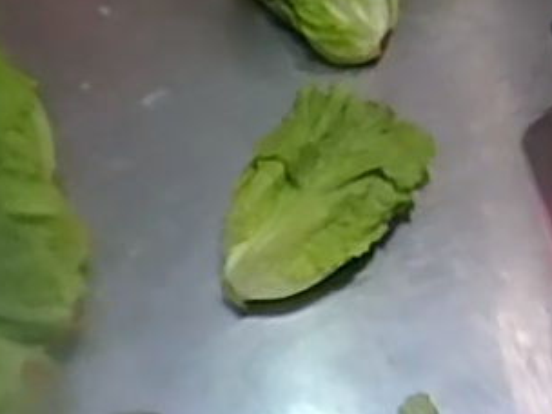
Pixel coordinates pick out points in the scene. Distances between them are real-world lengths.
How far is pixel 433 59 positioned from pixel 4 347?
39.2cm

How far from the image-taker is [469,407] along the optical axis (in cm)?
66.8

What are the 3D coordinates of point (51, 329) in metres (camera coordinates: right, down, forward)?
(-0.133, 0.073, 0.658)

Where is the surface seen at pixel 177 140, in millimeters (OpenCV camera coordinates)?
(-70, -46, 792)

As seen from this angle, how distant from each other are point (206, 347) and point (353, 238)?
115mm

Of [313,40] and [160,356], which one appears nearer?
[160,356]

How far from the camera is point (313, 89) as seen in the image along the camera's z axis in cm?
73.6

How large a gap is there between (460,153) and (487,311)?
125 mm

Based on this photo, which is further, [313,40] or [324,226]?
[313,40]

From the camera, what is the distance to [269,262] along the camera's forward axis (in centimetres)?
69.3

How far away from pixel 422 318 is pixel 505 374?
0.06m

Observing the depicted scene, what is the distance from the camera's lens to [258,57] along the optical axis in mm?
844

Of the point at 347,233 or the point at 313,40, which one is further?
the point at 313,40

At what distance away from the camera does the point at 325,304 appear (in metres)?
0.70

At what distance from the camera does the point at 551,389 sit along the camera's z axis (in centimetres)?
66.3

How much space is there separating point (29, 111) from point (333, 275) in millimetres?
224

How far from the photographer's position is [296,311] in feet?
2.30

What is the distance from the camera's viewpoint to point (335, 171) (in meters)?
0.71

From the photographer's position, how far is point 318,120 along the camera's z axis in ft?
2.37

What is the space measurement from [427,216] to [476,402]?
0.431ft

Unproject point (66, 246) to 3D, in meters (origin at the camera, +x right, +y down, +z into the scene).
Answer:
(-0.128, 0.024, 0.682)
